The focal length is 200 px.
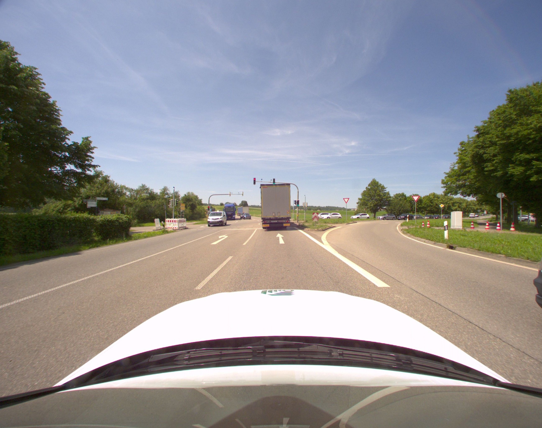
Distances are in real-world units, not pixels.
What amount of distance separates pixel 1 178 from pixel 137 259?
28.1ft

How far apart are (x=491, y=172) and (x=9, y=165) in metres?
31.8

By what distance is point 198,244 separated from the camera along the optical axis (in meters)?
10.2

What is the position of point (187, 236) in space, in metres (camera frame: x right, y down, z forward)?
(-6.06, 1.63, 14.14)

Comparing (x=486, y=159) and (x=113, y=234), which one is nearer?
(x=113, y=234)

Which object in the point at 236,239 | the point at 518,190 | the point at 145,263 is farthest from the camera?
the point at 518,190

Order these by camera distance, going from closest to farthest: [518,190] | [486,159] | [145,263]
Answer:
[145,263] < [518,190] < [486,159]

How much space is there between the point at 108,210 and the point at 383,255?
3137 cm

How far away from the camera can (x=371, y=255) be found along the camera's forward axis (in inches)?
282

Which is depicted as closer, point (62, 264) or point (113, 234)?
point (62, 264)

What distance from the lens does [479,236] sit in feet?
35.5

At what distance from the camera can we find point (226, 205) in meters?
47.5

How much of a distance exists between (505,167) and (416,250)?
12.8m

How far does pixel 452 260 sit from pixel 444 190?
2903cm

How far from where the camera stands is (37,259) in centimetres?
757

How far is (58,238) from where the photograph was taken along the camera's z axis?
9600 mm

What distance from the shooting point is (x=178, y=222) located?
21.0 m

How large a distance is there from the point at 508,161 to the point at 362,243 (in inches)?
650

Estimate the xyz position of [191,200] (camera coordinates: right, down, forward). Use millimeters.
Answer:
(-22696, -3283, 55458)

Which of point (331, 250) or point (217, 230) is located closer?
point (331, 250)

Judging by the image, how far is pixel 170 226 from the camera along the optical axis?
2181 centimetres

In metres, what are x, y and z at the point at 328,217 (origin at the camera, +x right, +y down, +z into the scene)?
(10.85, 0.87, 41.11)

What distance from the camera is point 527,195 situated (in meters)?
16.0
